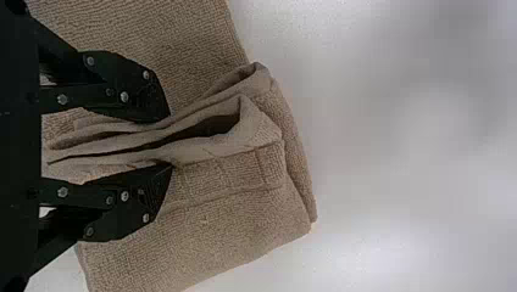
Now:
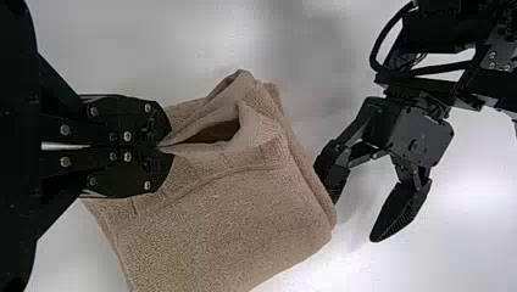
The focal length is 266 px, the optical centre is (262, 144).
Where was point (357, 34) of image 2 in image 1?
out of view
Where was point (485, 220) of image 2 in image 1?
out of view
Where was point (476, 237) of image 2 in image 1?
out of view
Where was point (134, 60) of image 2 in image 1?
out of view
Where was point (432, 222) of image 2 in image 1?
[488, 201]
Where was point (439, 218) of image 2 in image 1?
[500, 199]
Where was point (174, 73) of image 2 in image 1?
out of view
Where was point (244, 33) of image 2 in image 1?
out of view
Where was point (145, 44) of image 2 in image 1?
out of view
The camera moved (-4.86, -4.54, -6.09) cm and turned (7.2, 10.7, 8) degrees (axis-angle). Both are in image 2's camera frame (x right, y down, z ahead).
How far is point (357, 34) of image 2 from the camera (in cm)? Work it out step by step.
Same point in image 1: out of view, so can't triangulate
Estimated depth ≈ 35.3 cm
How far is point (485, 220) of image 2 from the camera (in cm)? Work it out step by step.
Same point in image 1: out of view, so can't triangulate
Estimated depth ≈ 46.5 cm
